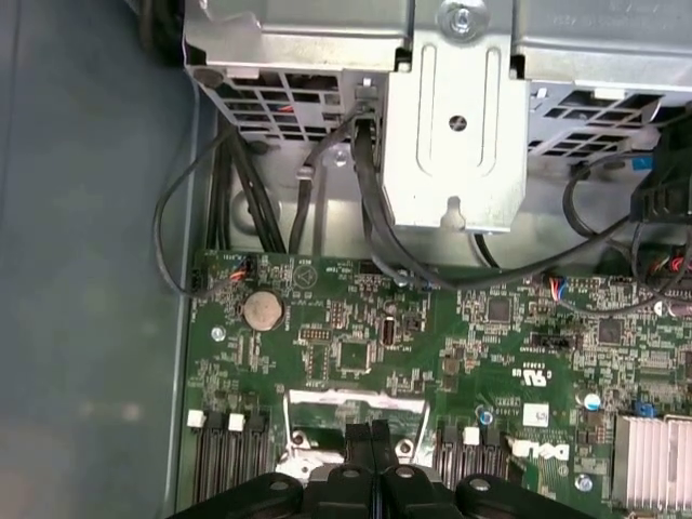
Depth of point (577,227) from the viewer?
approx. 21.1 cm

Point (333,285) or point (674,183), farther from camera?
point (333,285)

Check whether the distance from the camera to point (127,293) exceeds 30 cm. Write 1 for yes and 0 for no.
0

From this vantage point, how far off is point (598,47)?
approx. 14.5 cm

